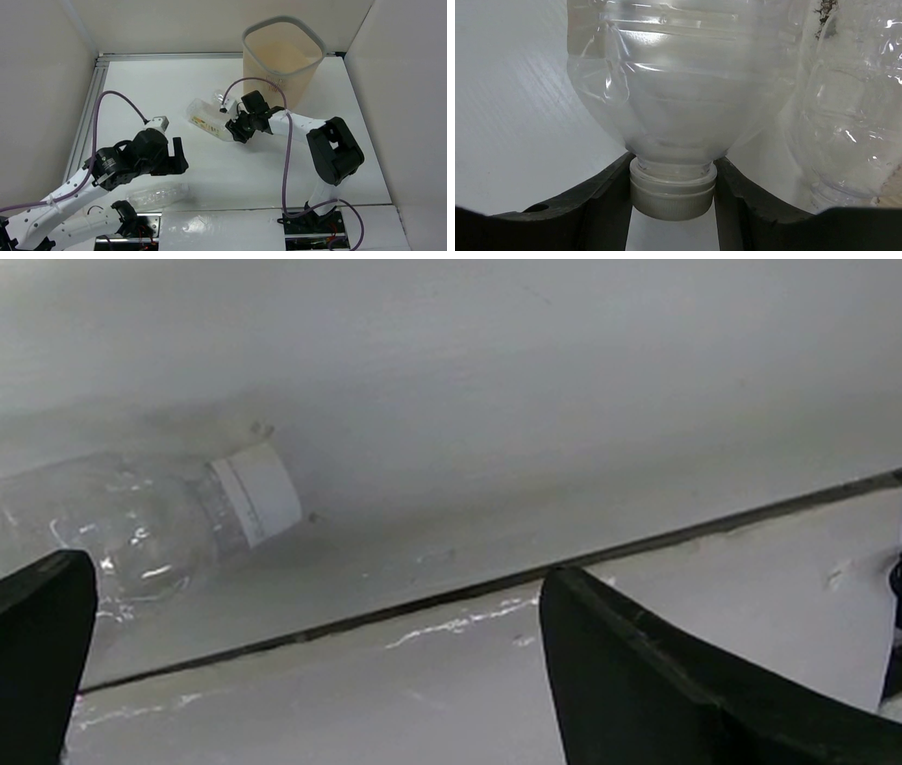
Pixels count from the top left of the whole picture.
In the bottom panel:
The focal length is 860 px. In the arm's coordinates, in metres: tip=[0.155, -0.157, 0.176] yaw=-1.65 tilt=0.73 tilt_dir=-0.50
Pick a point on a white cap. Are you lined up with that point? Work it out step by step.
White cap: at (255, 495)
Spot straight below the gripper: (168, 427)
Offset right in the picture ≈ 0.020 m
Offset up in the picture ≈ -0.016 m
Picture right, in the arm's axes = (cos(yaw), sin(yaw)) = (cos(-1.65), sin(-1.65)) = (-0.079, -0.997)
Picture up, in the arm's axes = (-sin(yaw), cos(yaw)) = (0.997, -0.079)
Move = offset right * picture right + offset up * picture up = 0.020 * (-0.079, -0.997) + (-0.016) * (0.997, -0.079) = (-0.018, -0.019) m
New position = tip + move = (0.155, -0.157) + (-0.018, -0.019) = (0.137, -0.176) m
Length of the move = sqrt((-0.018)^2 + (-0.019)^2) = 0.026 m
Lined up (within 0.02 m)? 0.026 >= 0.02, so no
